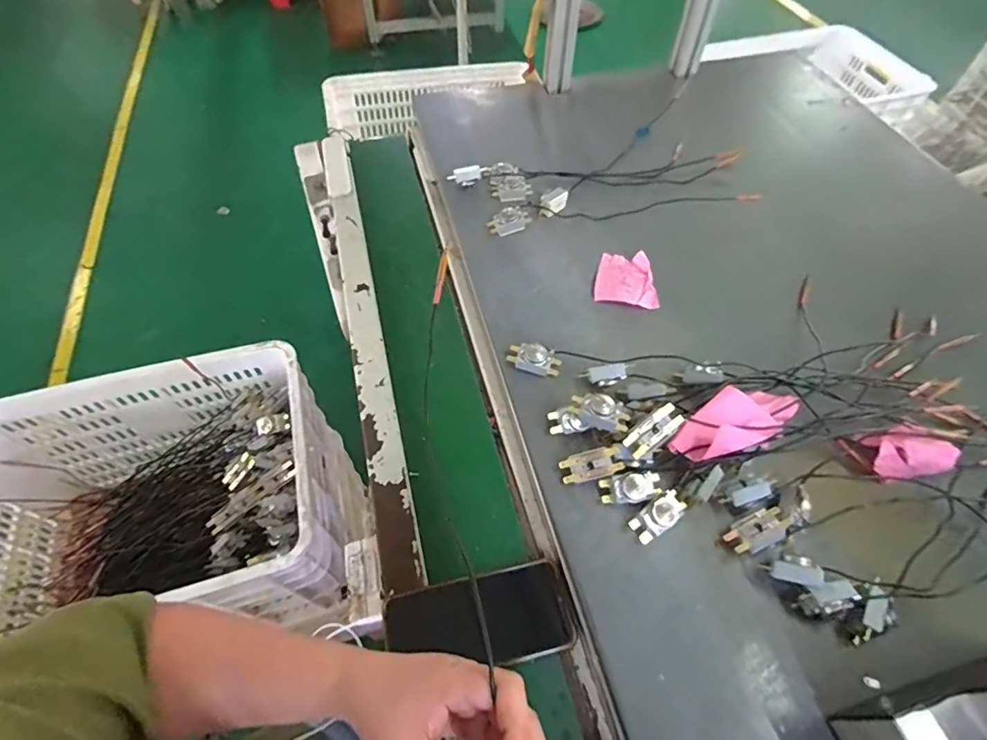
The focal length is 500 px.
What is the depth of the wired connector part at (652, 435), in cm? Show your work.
Opposite edges: (628, 456), (677, 410)
Actual size ≈ 6.6 cm
Apparent size = sqrt((677 - 628)^2 + (456 - 410)^2) = 67 px
Depth = focal length * actual size / apparent size = 500 * 6.6 / 67 = 49.3 cm
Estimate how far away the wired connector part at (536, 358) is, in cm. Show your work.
Opposite edges: (508, 351), (559, 366)
Actual size ≈ 6.1 cm
Apparent size = sqrt((559 - 508)^2 + (366 - 351)^2) = 53 px
Depth = focal length * actual size / apparent size = 500 * 6.1 / 53 = 57.5 cm
